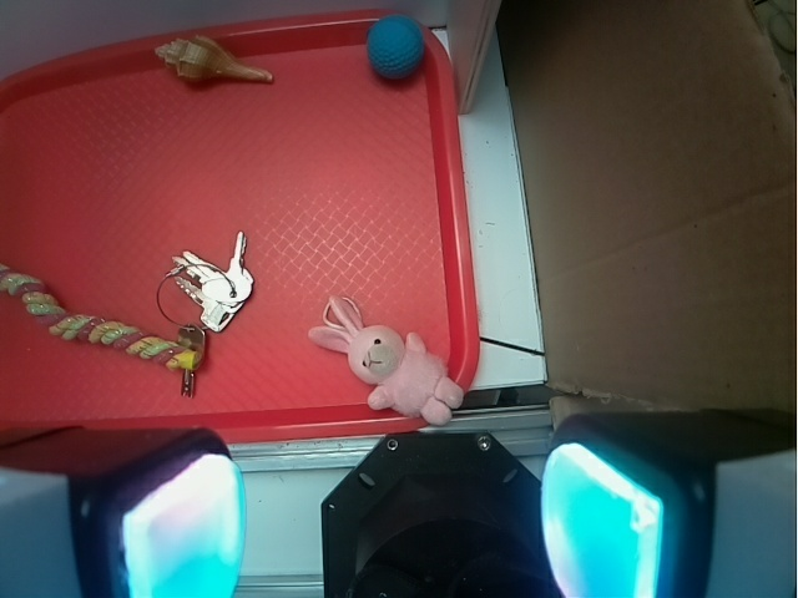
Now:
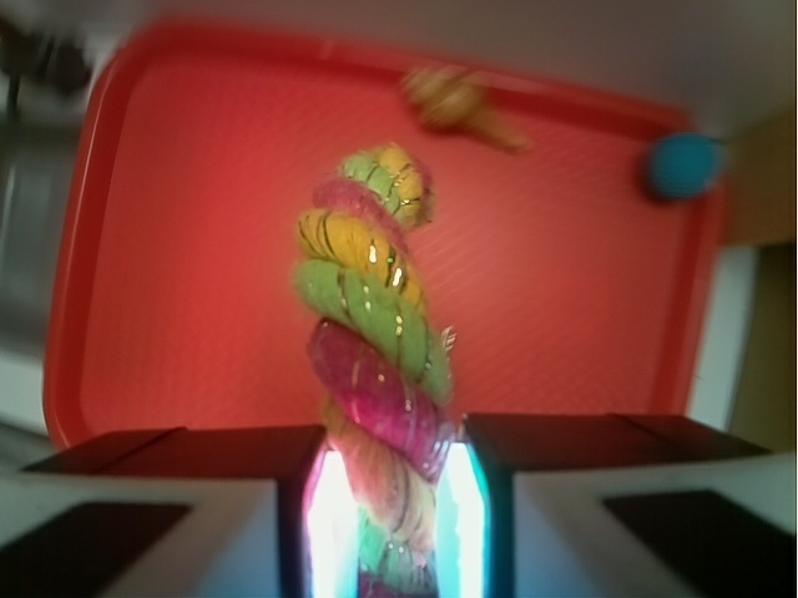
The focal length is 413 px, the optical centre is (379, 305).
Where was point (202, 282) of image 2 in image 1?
[41, 263]
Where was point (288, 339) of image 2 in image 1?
[115, 288]
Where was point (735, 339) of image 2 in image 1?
[513, 176]
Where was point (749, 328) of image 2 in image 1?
[524, 162]
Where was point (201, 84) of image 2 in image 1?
[21, 115]
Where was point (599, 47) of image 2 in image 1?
out of view
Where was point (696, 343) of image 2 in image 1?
[464, 185]
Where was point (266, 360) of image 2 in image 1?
[101, 312]
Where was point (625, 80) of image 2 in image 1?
out of view
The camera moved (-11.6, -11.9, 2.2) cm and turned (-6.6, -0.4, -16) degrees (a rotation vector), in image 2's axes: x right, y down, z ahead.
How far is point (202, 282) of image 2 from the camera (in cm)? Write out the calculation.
Same point in image 1: (41, 263)
Lens distortion: too large to triangulate
Depth ≈ 26.3 cm
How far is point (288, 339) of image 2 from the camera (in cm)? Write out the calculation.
Same point in image 1: (115, 288)
Lens distortion: too large to triangulate
Depth ≈ 26.3 cm
